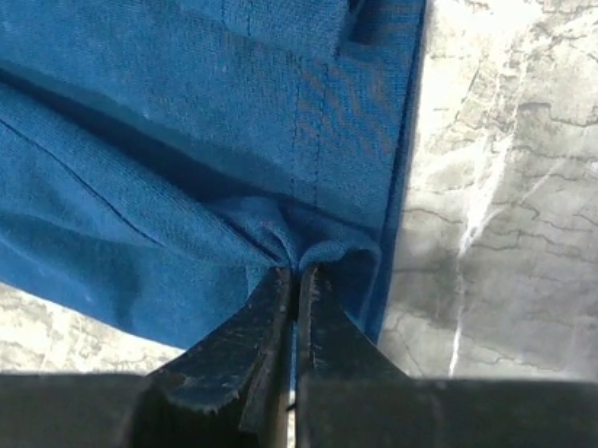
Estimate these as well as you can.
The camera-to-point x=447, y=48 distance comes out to 12.3 centimetres.
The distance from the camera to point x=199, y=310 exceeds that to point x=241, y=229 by 2.5 centimetres.
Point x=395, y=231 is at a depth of 14.3 centimetres.
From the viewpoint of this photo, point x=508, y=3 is 11.5 centimetres away.
